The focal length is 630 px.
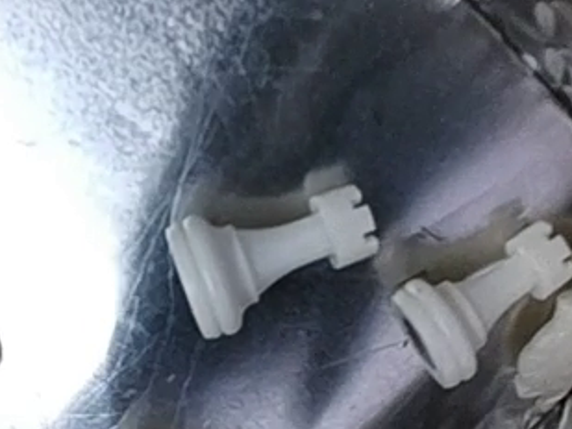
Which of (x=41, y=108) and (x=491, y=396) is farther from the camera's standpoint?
(x=491, y=396)

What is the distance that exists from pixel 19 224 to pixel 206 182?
0.031 meters

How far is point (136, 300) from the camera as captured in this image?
0.327 ft

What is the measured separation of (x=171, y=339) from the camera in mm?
103

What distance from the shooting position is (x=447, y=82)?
0.093 meters

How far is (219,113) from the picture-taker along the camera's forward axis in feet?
0.301

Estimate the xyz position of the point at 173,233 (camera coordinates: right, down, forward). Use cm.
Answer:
(-1.5, 0.3, 8.5)

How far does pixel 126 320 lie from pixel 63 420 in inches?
0.99

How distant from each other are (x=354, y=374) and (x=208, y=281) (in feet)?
0.128

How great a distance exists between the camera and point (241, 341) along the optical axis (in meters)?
0.104

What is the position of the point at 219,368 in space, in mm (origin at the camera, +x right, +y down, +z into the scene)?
(-11, 27, 105)

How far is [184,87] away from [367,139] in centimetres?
2.9

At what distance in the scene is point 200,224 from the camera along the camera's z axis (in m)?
0.086

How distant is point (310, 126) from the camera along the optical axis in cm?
9.4

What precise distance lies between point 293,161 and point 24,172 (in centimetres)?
4.2

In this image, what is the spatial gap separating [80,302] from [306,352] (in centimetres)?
3.9

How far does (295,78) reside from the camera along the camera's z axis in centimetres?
9.1

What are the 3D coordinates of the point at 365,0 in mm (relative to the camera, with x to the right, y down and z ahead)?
(12, -31, 89)

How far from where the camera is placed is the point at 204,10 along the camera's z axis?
0.285 ft
